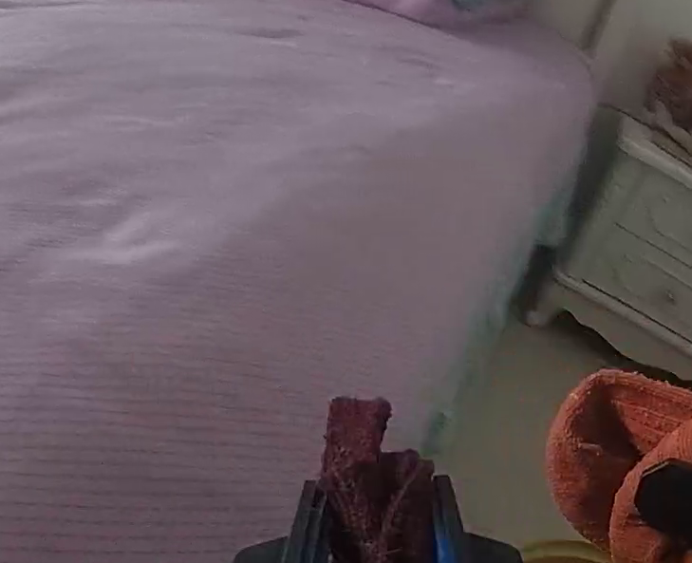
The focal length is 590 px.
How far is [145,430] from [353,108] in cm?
35.1

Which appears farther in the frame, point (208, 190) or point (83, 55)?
point (83, 55)

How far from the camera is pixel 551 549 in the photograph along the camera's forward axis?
18.22 inches

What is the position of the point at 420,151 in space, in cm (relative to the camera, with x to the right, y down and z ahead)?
(5.5, -9.9, 43.4)

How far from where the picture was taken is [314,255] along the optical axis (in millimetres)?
284

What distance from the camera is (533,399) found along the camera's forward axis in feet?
3.321

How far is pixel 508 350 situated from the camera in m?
1.102

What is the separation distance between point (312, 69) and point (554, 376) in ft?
2.627

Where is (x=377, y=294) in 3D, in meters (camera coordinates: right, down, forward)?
(0.015, 0.007, 0.289)

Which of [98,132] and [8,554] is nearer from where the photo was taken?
[8,554]

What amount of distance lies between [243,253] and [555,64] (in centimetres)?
81.1

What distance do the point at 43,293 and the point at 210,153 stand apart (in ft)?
0.513

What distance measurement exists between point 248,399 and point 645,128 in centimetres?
111.4

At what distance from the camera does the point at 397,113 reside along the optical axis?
1.570ft

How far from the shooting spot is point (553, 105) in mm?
722

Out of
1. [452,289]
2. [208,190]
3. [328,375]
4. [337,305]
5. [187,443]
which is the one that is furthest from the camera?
[452,289]

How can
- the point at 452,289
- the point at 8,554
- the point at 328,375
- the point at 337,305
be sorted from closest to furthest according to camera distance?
the point at 8,554 < the point at 328,375 < the point at 337,305 < the point at 452,289

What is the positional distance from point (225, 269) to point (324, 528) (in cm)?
16.7

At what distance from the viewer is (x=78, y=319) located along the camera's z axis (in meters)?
0.200

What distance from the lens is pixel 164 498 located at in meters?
0.163

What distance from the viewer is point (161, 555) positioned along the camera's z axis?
0.149 meters

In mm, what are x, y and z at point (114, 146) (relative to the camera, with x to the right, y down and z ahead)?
(-133, -80, 313)

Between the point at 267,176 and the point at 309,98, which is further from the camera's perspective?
the point at 309,98
